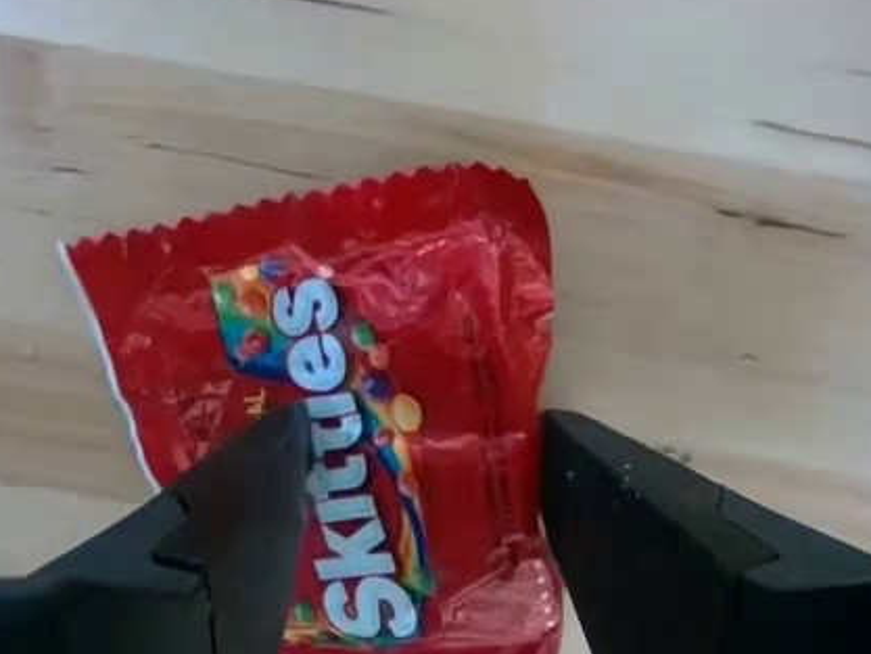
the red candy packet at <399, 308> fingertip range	3 centimetres
